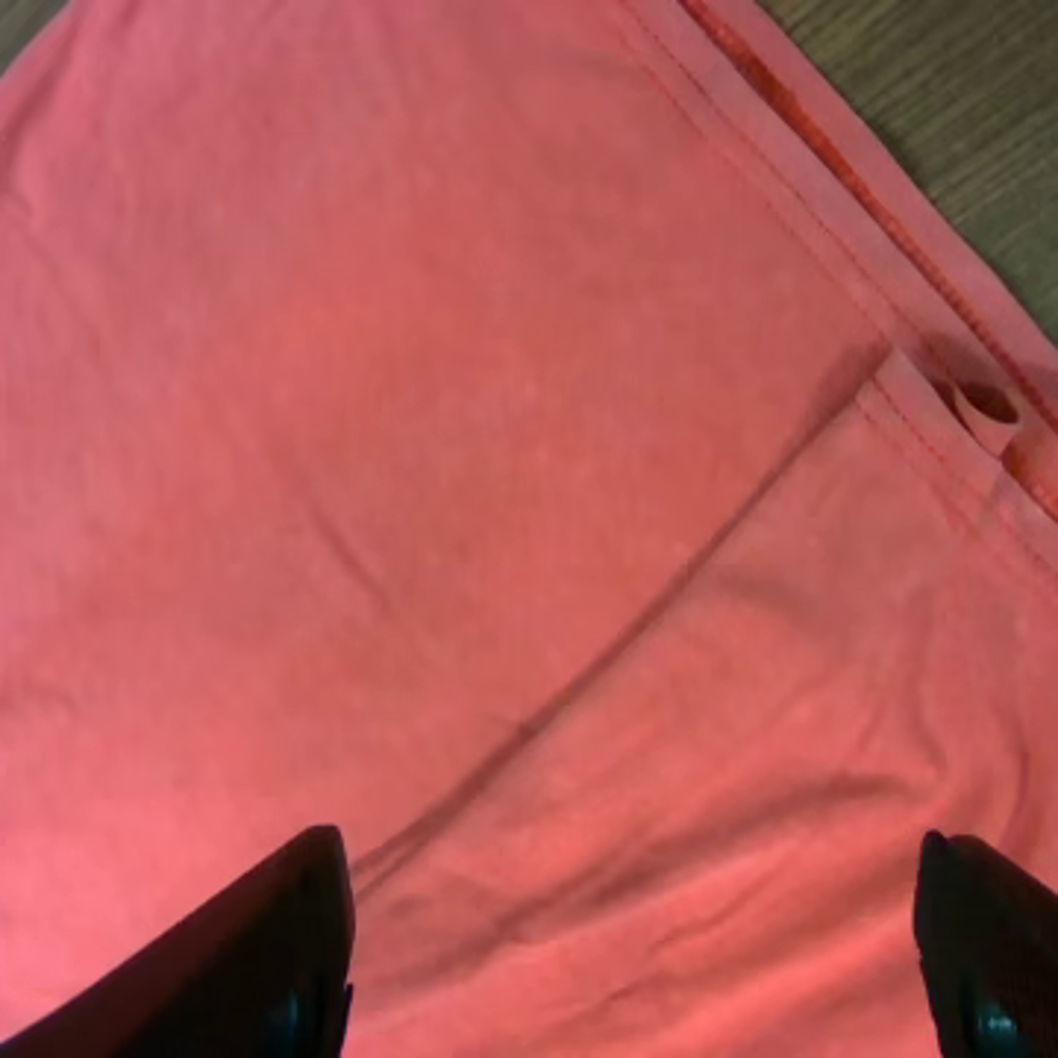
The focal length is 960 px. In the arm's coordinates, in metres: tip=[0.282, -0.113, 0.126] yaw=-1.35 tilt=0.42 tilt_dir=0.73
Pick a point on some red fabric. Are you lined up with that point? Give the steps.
Red fabric: at (360, 471)
Where the gripper would land: (778, 636)
Gap right in the picture: about -0.111 m
Gap up in the picture: about 0.038 m
Picture right, in the arm's axes = (cos(yaw), sin(yaw)) = (cos(-1.35), sin(-1.35)) = (0.219, -0.976)
Picture up, in the arm's axes = (-sin(yaw), cos(yaw)) = (0.976, 0.219)
Move = gap right * picture right + gap up * picture up = -0.111 * (0.219, -0.976) + 0.038 * (0.976, 0.219) = (0.013, 0.117) m
Target = tip + move = (0.282, -0.113) + (0.013, 0.117) = (0.295, 0.004) m
Distance to move = sqrt(0.013^2 + 0.117^2) = 0.118 m
Lined up (within 0.02 m)? 0.118 >= 0.02, so no
